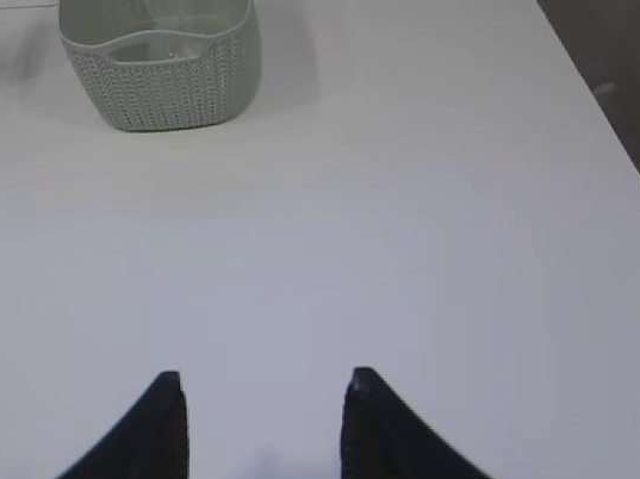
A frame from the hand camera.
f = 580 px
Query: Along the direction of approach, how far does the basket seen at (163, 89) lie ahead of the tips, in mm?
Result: 380
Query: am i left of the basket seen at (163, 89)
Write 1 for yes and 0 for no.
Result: 0
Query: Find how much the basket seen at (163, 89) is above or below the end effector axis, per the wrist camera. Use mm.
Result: 7 up
